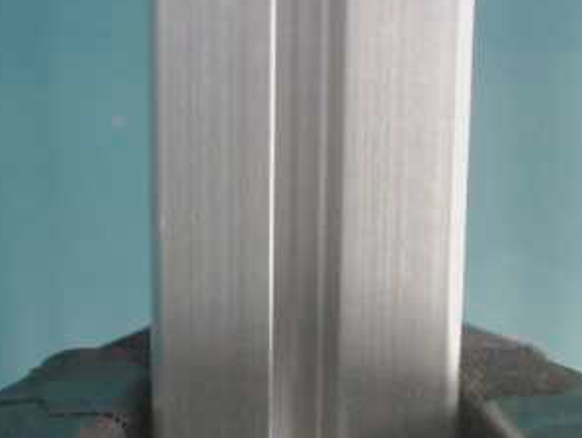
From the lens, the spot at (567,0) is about 0.483 meters away.
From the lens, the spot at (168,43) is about 0.113 meters away.
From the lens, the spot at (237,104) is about 0.114 meters away.
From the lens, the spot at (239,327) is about 0.117 meters away.
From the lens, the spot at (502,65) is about 0.488 meters away.
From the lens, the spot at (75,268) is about 0.504 meters away.
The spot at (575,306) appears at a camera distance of 0.500 meters.
